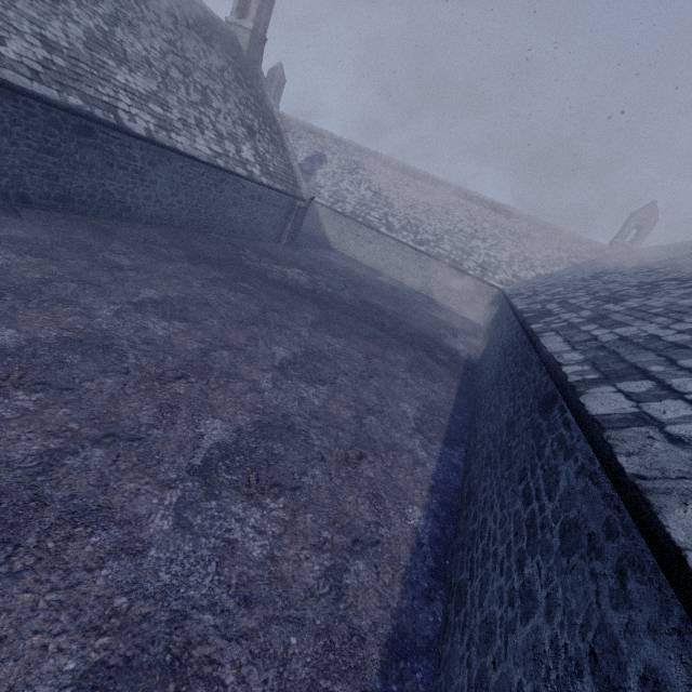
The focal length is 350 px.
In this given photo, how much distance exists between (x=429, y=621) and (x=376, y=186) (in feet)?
105

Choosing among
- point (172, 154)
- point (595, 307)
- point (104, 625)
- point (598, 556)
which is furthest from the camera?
point (172, 154)

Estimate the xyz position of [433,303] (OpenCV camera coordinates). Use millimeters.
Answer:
(6336, -3109, 25188)

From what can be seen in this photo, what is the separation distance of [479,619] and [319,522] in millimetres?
2005

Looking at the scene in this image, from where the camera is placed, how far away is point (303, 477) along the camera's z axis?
4.97 m

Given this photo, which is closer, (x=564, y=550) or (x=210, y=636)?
(x=564, y=550)

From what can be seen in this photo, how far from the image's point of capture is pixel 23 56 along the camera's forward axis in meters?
8.41

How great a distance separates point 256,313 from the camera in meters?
9.70

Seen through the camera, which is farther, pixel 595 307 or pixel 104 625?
pixel 595 307

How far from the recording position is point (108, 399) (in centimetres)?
475

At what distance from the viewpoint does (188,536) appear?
11.8ft

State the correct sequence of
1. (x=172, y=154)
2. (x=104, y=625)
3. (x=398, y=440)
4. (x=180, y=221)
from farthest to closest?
1. (x=180, y=221)
2. (x=172, y=154)
3. (x=398, y=440)
4. (x=104, y=625)

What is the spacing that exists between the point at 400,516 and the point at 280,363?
402cm

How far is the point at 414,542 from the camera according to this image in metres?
4.76

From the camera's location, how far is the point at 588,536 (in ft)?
7.86

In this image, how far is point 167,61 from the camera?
13109 mm

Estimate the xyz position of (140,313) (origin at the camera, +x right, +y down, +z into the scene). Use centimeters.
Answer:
(-423, -68, 711)

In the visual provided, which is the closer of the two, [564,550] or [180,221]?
[564,550]

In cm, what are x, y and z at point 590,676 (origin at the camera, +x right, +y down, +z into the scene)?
(127, 172, 180)

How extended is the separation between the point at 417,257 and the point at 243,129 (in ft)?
51.0

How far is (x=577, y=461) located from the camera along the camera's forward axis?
3062 millimetres

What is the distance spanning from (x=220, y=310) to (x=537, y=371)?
23.7 ft

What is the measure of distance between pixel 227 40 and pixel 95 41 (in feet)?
32.7
